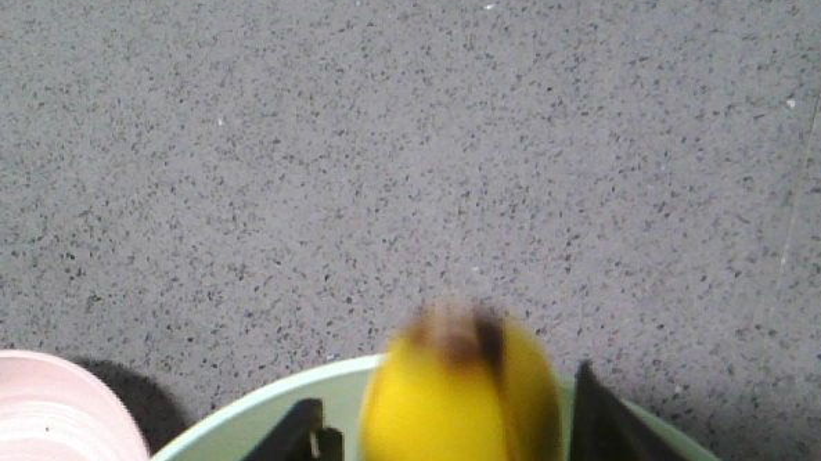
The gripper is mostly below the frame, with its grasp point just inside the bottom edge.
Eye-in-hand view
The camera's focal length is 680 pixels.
Current distance from fingertips to the green bowl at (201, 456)? Answer in meters. No need to be exact. Leave out the unit.
=> 0.08
